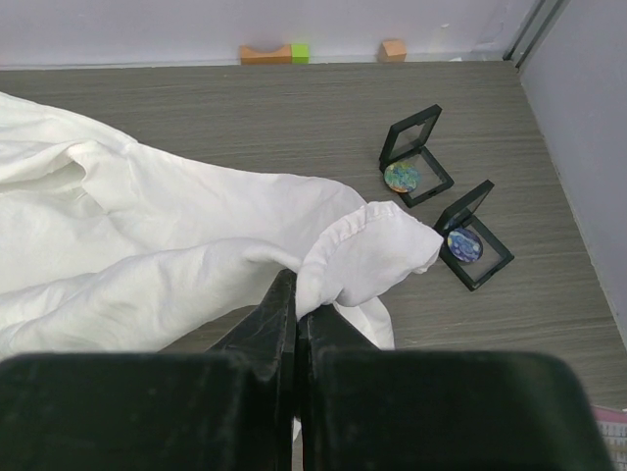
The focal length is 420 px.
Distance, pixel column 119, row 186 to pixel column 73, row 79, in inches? 9.0 in.
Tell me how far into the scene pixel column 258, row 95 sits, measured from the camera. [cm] 59.2 cm.
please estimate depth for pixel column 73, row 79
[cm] 58.4 cm.
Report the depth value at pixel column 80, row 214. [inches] 17.7 in.
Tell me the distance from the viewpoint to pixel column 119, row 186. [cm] 47.3 cm.
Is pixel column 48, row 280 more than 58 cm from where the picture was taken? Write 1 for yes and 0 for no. 0
